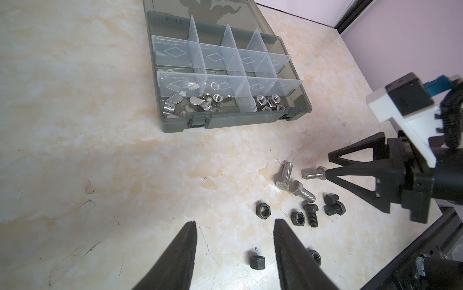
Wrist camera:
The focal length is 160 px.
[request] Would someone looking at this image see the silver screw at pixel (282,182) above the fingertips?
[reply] yes
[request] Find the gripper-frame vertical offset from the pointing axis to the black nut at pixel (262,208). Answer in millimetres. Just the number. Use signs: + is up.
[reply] -130
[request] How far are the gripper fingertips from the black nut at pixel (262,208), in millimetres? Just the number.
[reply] 191
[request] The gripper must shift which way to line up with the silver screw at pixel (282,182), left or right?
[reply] right
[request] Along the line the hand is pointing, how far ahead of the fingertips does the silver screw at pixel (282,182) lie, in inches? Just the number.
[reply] 6.1
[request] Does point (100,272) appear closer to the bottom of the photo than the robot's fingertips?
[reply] yes
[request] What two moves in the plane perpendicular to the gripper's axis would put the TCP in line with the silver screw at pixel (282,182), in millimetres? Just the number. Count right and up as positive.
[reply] (88, -102)
